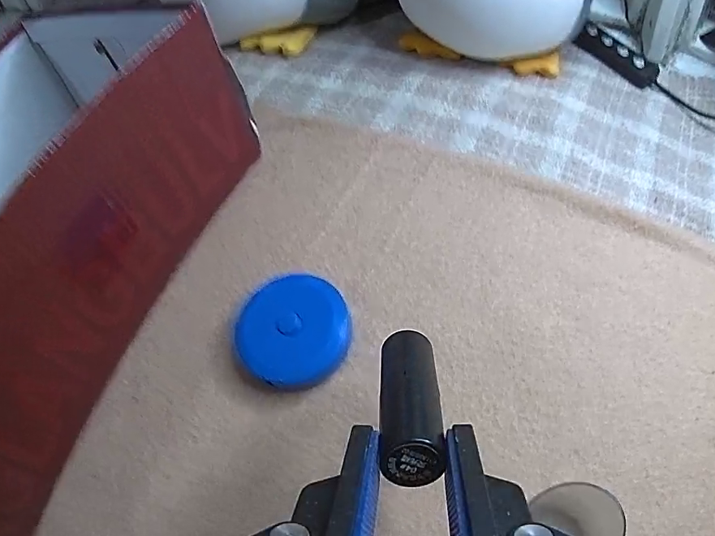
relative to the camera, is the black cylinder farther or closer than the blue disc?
closer
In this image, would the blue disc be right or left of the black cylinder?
left
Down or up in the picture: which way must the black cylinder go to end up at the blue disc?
up
